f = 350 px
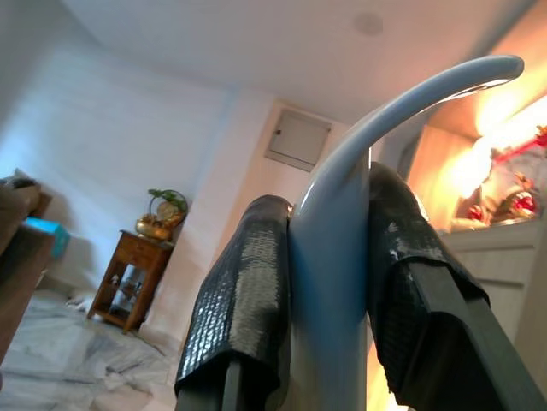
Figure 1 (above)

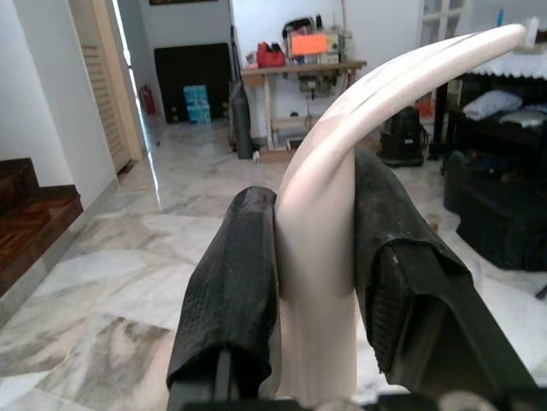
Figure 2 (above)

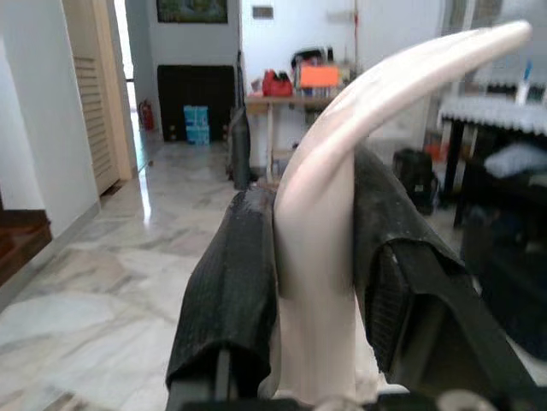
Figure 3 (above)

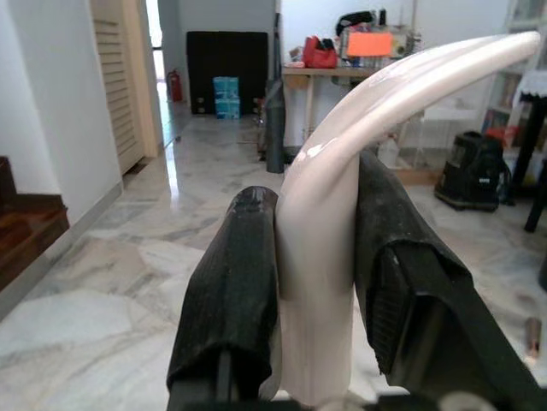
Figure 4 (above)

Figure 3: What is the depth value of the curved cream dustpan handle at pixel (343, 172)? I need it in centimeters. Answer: The curved cream dustpan handle at pixel (343, 172) sits about 7.1 centimeters away.
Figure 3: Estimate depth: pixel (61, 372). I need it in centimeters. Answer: 101.1 centimeters, roughly.
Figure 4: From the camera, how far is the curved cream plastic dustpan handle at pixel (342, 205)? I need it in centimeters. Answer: That's 7.2 centimeters.
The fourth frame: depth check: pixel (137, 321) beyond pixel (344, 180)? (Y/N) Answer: Y
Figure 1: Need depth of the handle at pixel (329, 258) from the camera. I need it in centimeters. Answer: 7.6 centimeters from the camera.
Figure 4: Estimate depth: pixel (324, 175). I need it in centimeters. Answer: Looks like 6.9 centimeters.
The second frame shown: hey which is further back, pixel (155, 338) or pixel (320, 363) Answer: Pixel (155, 338) is further.
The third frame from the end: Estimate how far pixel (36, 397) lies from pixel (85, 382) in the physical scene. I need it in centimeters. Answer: Roughly 11.9 centimeters in a straight line.
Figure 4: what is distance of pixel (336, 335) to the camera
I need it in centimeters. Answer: Approximately 8.9 centimeters.
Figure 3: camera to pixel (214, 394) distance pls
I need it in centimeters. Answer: Estimated at 8.1 centimeters.
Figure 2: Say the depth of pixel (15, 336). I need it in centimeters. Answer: About 114.8 centimeters.
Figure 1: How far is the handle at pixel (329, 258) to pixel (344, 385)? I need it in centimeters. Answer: I get 3.3 centimeters.
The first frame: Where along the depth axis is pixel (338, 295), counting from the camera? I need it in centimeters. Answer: 7.8 centimeters, roughly.
